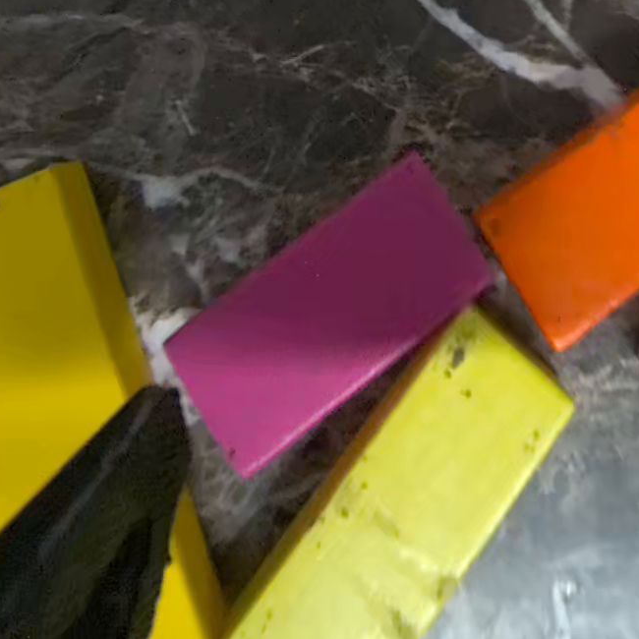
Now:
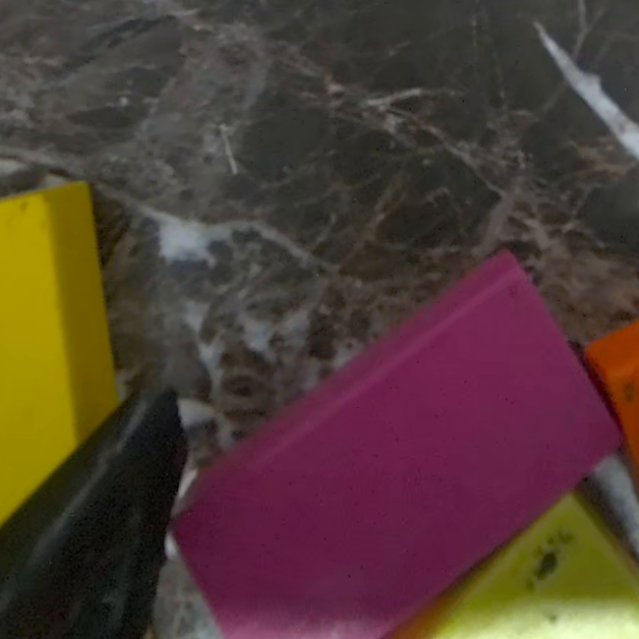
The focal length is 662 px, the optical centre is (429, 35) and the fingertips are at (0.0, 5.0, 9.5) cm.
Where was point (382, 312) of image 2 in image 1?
[320, 215]
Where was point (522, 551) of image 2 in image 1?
[438, 351]
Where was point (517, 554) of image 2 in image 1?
[435, 355]
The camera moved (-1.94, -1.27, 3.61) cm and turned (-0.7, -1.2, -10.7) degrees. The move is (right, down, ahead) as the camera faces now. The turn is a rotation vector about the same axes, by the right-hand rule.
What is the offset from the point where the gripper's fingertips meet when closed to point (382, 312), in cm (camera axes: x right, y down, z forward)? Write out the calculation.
In image 1: (320, 215)
Lens distortion: small
Without the rotation = (320, 215) rotated by (0.7, 1.2, 10.7) degrees = (304, 184)
Disparity in y = 184 − 312 = -128 px
Pixels from centre = 184 − 35 = 149 px
Depth = (focal length × move down − pixels from centre × move ahead) / disparity = (662 × (-1.27) − 149 × 3.61) / (-128) = (-840.74 − 537.89) / (-128) = -1378.63 / (-128) = 10.8 cm
Right of the camera ≈ -0.8 cm
Down from the camera ≈ 4.2 cm
Offset = (right, down, depth) − fingertips = (-0.8, 4.2, 10.8) − (0.0, 5.0, 9.5) = (-0.8, -0.8, 1.3) cm
Between the fingers? no
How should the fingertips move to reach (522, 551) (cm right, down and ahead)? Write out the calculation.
In image 1: (438, 351)
Lens distortion: small
Without the rotation = (438, 351) rotated by (0.7, 1.2, 10.7) degrees = (394, 339)
Disparity in y = 339 − 551 = -212 px
Pixels from centre = 339 − 35 = 304 px
Depth = (focal length × move down − pixels from centre × move ahead) / disparity = (662 × (-1.27) − 304 × 3.61) / (-212) = (-840.74 − 1097.44) / (-212) = -1938.18 / (-212) = 9.1 cm
Right of the camera ≈ 1.3 cm
Down from the camera ≈ 6.7 cm
Offset = (right, down, depth) − fingertips = (1.3, 6.7, 9.1) − (0.0, 5.0, 9.5) = (1.3, 1.7, -0.4) cm
Between the fingers? maybe
